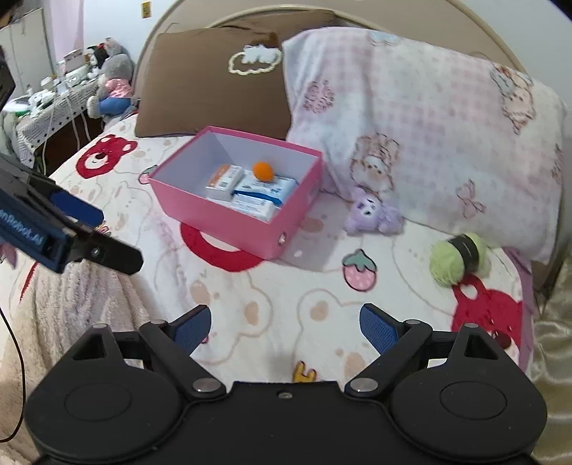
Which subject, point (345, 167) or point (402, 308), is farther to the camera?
point (345, 167)

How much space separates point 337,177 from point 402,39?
1.150 feet

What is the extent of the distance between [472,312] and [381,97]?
1.448ft

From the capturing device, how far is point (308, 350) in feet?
1.227

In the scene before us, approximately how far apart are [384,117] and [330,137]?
12.1cm

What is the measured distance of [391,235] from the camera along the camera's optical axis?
0.492 metres

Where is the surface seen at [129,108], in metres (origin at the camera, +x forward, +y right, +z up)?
(1.007, -0.759, 0.680)

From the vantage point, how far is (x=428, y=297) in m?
0.412

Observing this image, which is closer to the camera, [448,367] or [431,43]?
[448,367]

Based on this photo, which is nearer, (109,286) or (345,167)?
(109,286)

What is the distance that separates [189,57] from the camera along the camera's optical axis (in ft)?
1.999

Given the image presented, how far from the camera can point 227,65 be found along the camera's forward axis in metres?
0.576

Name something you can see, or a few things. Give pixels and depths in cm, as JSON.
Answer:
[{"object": "pink box", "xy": [215, 215], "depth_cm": 44.0}, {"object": "pink checked pillow", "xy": [429, 143], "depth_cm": 43.5}, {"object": "purple plush toy", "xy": [374, 216], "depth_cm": 48.0}, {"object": "bed", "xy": [272, 286], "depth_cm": 44.3}, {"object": "green yarn ball", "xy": [458, 258], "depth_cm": 38.3}, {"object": "orange ball", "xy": [264, 170], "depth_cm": 54.7}]

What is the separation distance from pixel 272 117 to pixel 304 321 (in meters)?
0.488

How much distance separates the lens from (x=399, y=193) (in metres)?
0.493

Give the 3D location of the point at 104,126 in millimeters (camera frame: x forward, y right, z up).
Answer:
(1027, -925, 623)

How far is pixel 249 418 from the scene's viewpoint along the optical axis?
4.7 cm

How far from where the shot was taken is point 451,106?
0.384 meters
